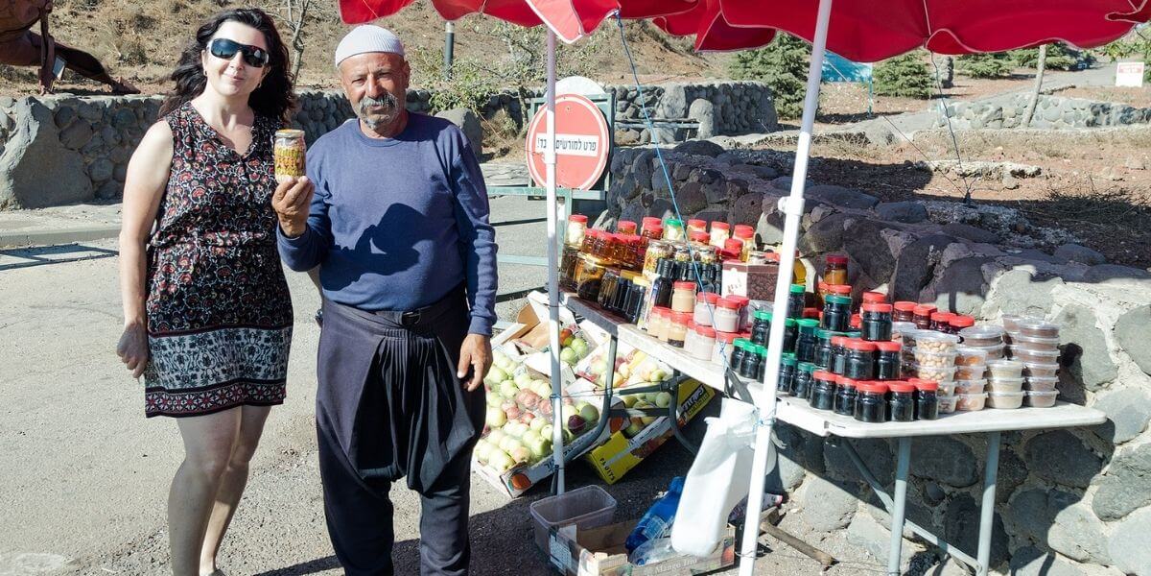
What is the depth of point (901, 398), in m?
2.76
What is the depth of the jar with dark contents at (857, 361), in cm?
281.1
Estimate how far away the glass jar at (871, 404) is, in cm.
273.2
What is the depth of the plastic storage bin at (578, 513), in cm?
383.2
